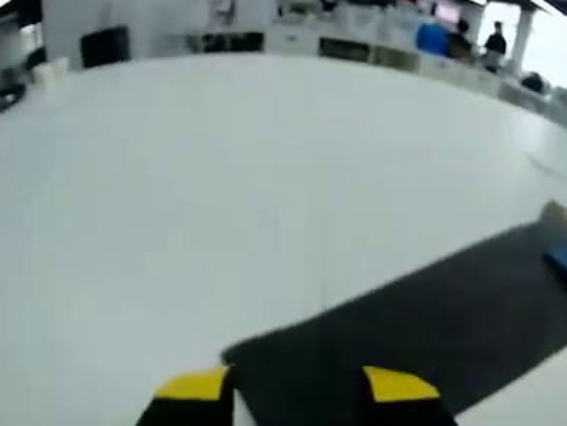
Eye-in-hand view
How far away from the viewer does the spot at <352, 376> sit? 5.7 inches
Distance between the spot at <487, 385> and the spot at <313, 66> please 31.8 inches
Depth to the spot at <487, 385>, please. 5.3 inches
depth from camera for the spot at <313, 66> 29.9 inches
